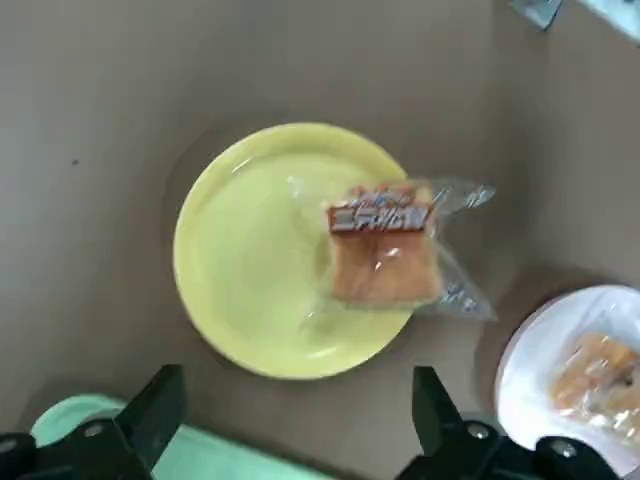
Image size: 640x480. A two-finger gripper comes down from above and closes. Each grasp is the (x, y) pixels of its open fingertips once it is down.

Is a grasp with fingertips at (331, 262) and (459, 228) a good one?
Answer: No

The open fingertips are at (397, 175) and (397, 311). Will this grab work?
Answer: Yes

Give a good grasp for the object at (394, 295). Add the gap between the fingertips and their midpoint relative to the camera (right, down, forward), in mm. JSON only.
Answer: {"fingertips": [[380, 176], [386, 310]], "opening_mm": 89, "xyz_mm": [41, 0, 255]}

